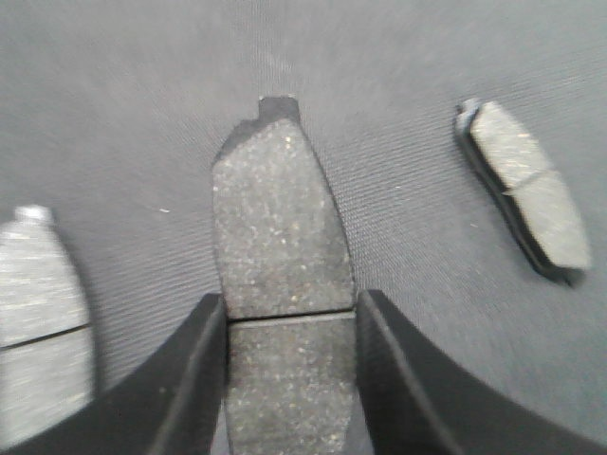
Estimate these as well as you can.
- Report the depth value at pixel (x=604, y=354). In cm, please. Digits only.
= 26.1
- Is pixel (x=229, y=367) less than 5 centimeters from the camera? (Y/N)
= N
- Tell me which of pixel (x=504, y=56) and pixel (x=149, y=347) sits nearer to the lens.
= pixel (x=149, y=347)
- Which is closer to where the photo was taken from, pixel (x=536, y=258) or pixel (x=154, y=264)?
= pixel (x=154, y=264)
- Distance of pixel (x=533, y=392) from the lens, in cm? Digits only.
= 24.6
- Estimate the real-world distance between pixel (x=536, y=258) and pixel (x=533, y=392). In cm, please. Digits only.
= 7.0
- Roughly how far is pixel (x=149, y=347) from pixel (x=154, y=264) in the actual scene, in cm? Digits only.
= 3.7
